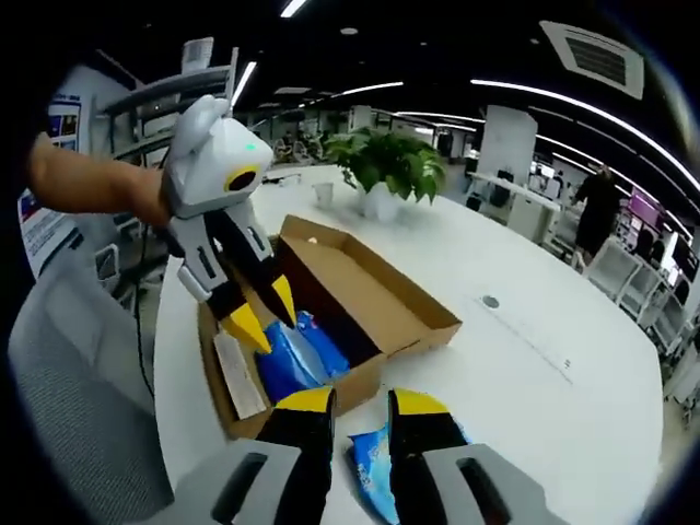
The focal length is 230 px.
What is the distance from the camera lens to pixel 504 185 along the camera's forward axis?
2643mm

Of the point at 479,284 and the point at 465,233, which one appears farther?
the point at 465,233

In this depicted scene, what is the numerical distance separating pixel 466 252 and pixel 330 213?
17.17 inches

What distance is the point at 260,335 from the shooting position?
0.547 ft

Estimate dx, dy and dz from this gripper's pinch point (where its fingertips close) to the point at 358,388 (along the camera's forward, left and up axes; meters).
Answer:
(0.078, 0.013, -0.048)

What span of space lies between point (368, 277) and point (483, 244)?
0.46 m

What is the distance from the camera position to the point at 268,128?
4951mm

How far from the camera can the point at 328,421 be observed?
0.08m

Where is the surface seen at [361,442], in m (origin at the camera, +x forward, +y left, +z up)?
(0.172, -0.001, -0.145)

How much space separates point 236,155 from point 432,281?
0.42m

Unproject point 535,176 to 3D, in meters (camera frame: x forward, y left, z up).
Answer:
(3.629, -3.848, 2.303)

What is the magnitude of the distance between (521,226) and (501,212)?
1490 millimetres

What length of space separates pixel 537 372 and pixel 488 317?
143 millimetres

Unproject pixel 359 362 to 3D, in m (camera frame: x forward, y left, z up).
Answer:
(0.235, 0.001, -0.086)

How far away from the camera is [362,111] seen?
5165 mm

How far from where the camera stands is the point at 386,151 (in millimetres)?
549

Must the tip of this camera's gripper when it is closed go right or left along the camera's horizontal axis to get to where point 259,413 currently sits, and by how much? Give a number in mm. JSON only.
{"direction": "left", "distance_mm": 86}

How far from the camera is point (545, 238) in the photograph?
2.37 m

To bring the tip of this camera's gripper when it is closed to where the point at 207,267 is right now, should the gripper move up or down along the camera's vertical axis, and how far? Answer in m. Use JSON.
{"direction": "up", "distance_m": 0.065}

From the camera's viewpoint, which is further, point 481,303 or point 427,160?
point 427,160

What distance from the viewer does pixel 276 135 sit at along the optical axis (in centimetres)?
512.1

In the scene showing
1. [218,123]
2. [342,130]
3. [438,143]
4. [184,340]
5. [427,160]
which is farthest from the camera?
[342,130]

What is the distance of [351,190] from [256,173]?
92.8cm

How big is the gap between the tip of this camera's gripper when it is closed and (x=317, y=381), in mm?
100

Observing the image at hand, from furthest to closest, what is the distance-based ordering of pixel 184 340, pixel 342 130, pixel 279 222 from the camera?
pixel 342 130 → pixel 279 222 → pixel 184 340

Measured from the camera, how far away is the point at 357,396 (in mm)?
216

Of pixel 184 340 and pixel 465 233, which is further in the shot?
pixel 465 233
